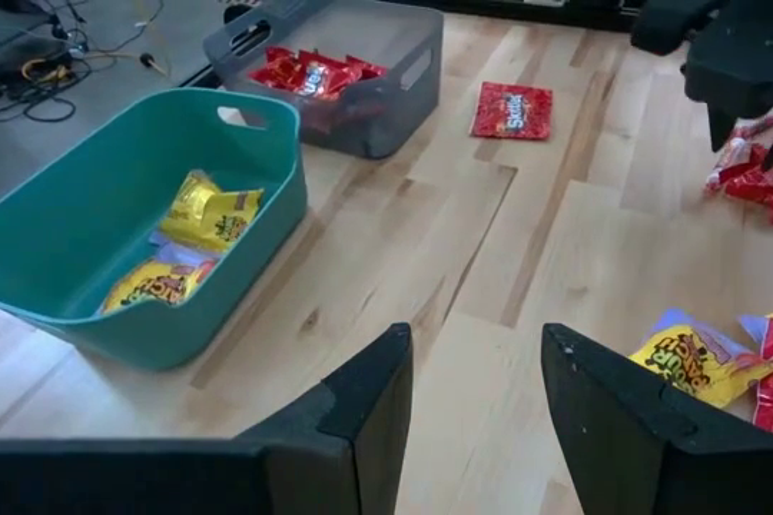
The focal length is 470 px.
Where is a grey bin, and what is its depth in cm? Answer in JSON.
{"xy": [364, 123], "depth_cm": 38.9}
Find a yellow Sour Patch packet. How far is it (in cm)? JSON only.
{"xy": [687, 352], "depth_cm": 25.3}
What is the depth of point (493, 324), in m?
0.30
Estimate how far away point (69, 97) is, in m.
2.28
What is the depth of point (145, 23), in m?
2.80
